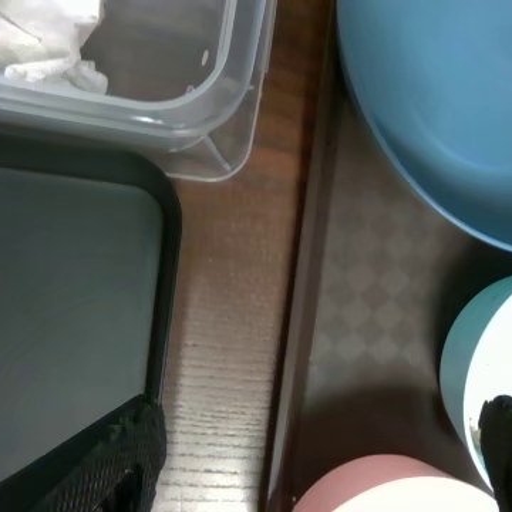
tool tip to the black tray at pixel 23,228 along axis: 11 centimetres
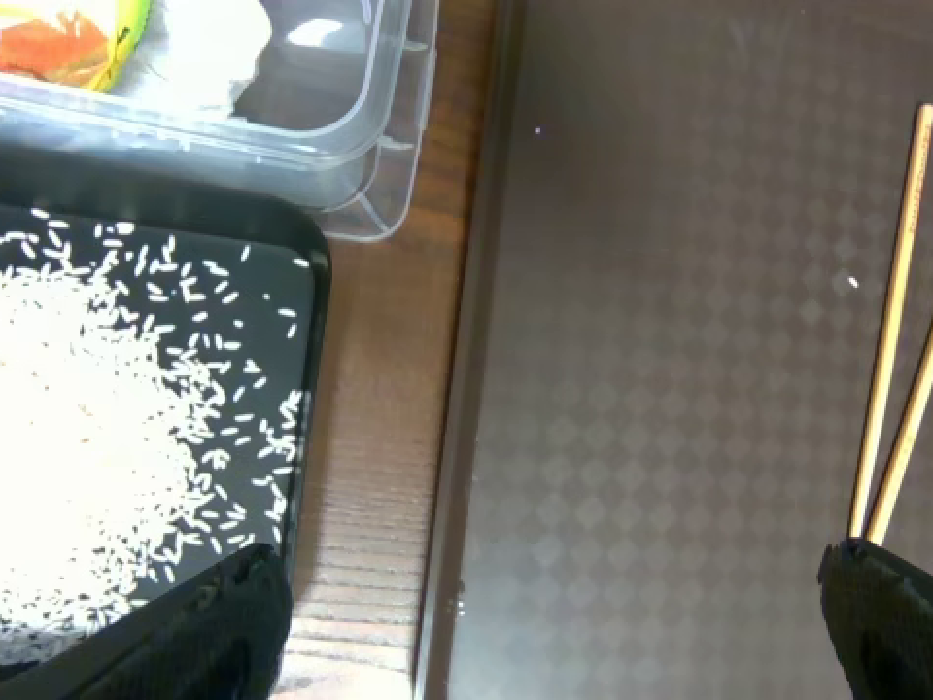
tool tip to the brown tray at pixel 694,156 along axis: 25 centimetres
